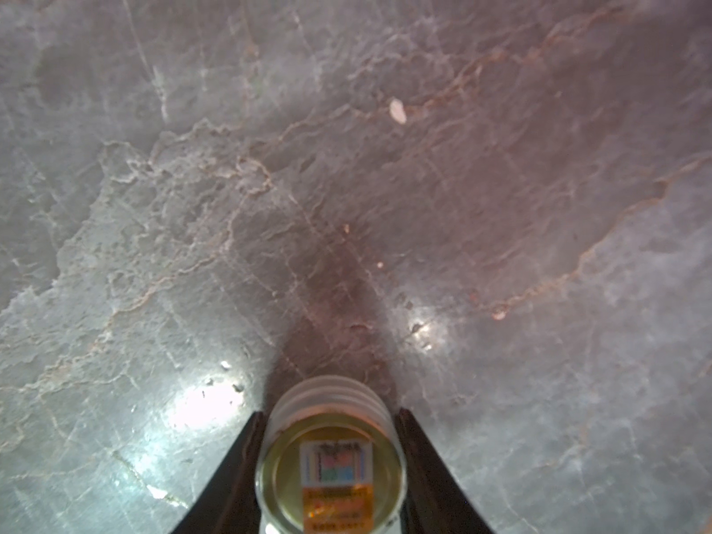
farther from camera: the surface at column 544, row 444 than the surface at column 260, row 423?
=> Yes.
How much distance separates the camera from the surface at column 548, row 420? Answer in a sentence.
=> The surface at column 548, row 420 sits about 11.1 cm away.
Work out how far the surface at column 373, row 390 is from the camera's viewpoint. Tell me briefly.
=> Estimated at 10.1 cm.
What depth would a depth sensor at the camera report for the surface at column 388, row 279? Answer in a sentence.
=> I'd say 9.3 cm.
